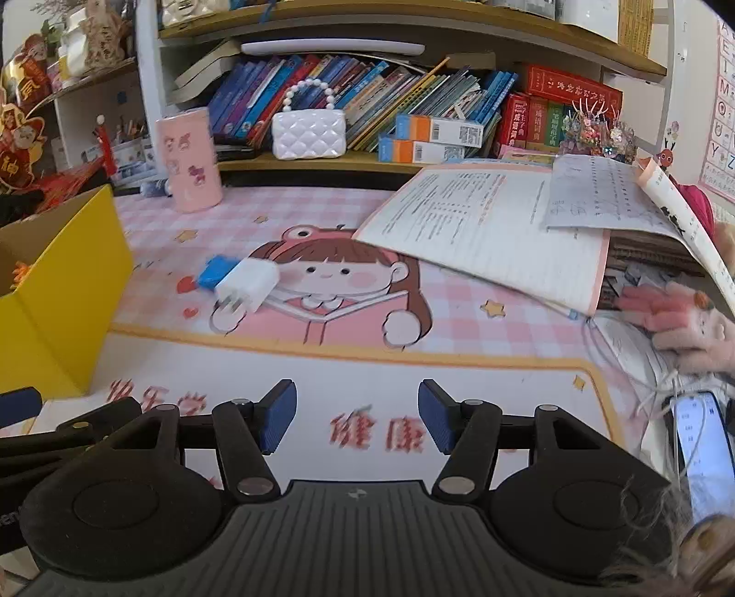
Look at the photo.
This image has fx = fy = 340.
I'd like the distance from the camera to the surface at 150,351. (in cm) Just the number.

27.4

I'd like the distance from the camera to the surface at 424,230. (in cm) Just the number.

38.3

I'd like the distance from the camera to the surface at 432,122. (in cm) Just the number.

49.1

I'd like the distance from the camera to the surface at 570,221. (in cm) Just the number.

30.8

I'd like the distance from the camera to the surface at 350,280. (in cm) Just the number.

35.2

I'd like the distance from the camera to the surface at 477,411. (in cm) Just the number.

8.7

